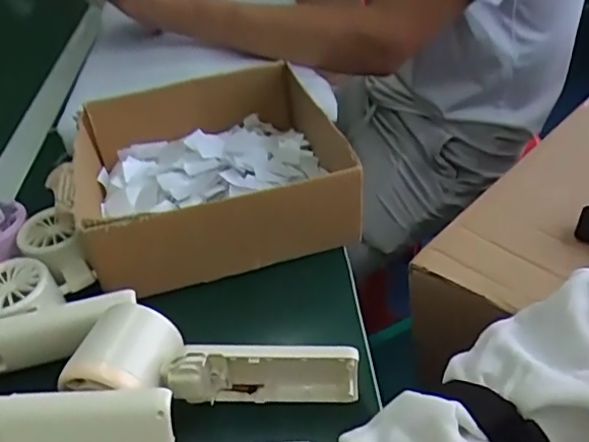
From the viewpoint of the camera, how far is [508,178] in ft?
1.74

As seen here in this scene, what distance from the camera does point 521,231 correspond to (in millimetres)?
475

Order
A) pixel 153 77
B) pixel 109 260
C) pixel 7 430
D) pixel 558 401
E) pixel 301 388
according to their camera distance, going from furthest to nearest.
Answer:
pixel 153 77 > pixel 109 260 > pixel 301 388 > pixel 7 430 > pixel 558 401

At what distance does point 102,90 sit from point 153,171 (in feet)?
0.80

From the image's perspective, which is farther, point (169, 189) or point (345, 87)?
point (345, 87)

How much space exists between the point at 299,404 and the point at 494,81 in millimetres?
554

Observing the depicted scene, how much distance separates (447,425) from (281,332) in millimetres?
175

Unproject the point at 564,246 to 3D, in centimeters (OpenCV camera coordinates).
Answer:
(21.6, 2.0, 45.6)

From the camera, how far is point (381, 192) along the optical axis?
0.82m

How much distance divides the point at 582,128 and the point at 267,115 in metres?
0.32

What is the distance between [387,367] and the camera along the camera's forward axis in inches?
30.24

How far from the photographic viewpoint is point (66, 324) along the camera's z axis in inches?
14.13

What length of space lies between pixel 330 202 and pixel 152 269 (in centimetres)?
13.4

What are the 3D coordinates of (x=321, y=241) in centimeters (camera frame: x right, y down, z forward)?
(2.0, 1.5, 42.8)

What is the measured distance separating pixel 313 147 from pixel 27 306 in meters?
0.27

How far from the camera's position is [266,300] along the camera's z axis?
41.5cm

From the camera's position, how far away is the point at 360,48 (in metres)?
0.66

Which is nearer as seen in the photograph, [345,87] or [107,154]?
[107,154]

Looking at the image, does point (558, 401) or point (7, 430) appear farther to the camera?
point (7, 430)

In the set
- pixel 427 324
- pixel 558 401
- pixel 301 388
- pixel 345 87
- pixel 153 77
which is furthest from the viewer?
pixel 345 87

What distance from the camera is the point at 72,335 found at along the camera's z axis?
36.2cm

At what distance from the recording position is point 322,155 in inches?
19.12

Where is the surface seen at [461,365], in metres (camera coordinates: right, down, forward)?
(0.095, 0.082, 0.321)
